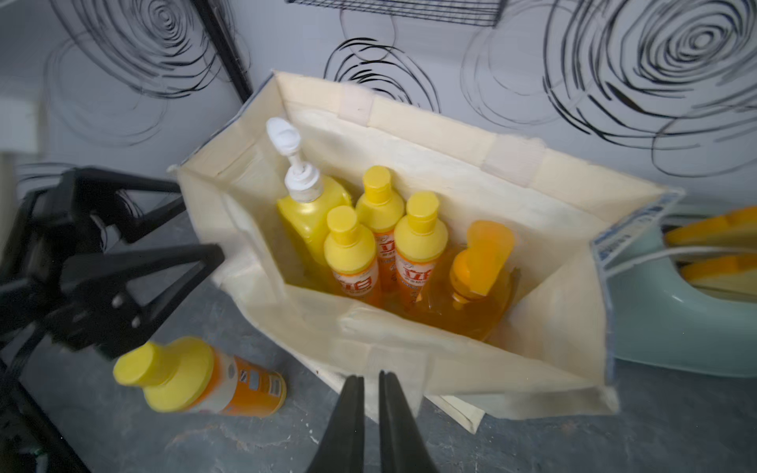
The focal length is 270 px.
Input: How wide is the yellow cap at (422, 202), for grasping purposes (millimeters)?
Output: That'd be about 26 millimeters.
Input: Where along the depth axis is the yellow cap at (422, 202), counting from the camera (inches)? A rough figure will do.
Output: Around 9 inches.
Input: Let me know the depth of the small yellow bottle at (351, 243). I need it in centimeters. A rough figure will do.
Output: 24 centimeters.
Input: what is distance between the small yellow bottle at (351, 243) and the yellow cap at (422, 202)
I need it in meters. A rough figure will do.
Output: Looks like 0.07 meters.
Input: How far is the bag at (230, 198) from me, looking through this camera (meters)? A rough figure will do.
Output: Estimated at 0.26 meters.
